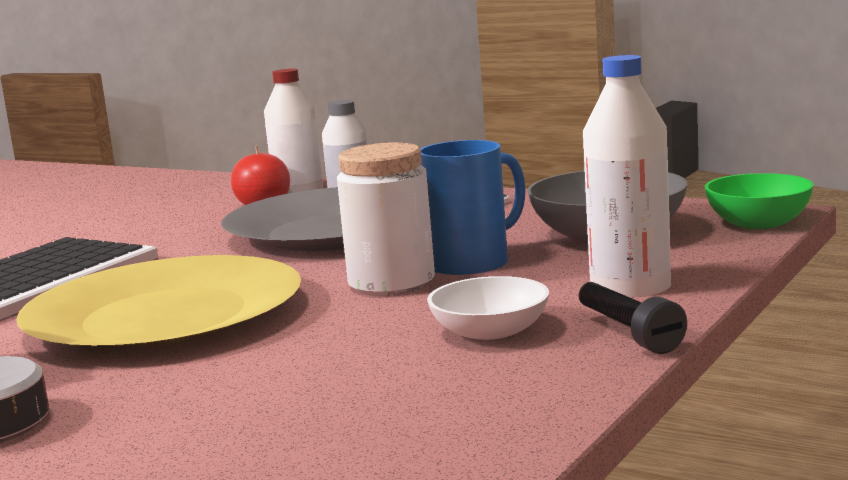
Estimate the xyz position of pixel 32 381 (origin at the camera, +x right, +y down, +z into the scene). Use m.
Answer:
(-0.261, 0.094, 0.794)

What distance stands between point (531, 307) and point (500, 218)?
0.666ft

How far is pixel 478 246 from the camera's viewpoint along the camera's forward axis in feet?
3.439

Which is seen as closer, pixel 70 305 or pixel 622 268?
pixel 622 268

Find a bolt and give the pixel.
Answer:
(645, 318)

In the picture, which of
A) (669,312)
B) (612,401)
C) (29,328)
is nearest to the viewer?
(612,401)

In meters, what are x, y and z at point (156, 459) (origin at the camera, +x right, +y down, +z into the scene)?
(-0.165, 0.136, 0.736)

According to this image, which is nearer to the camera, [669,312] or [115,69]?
[669,312]

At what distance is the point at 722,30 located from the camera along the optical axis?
3898mm

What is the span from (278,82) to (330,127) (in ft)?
0.299

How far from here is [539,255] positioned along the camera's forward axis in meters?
1.092

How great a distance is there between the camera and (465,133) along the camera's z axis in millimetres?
4655

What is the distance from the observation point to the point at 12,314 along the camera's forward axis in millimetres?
1044

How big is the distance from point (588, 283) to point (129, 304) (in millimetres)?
403

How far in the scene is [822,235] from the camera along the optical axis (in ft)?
3.726

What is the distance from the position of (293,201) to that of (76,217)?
0.920 ft

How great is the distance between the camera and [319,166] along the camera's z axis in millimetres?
1419

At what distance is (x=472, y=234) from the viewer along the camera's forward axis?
104.4 cm
